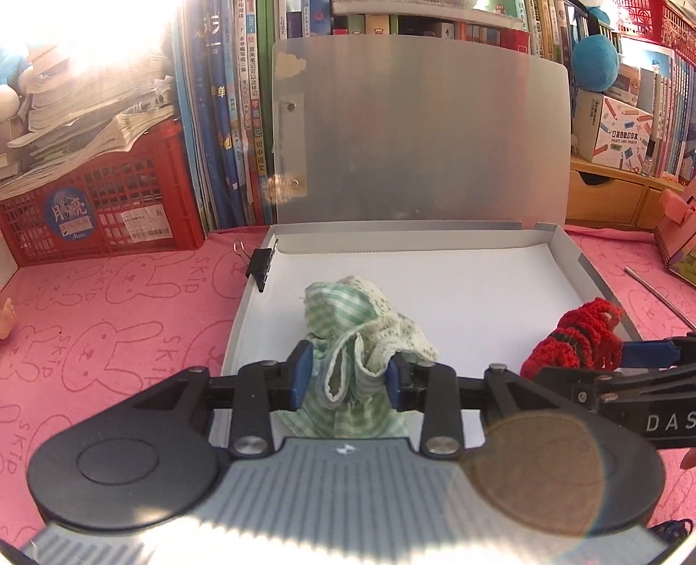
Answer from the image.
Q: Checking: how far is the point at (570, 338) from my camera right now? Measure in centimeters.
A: Maybe 17.5cm.
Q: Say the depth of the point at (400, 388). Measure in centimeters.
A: Around 9.9cm.
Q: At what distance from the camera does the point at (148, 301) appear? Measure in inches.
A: It's about 11.0in away.
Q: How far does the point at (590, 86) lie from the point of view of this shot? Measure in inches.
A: That's 10.7in.
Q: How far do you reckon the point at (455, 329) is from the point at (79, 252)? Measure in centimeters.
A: They're about 48.5cm apart.
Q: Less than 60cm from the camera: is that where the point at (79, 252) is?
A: yes
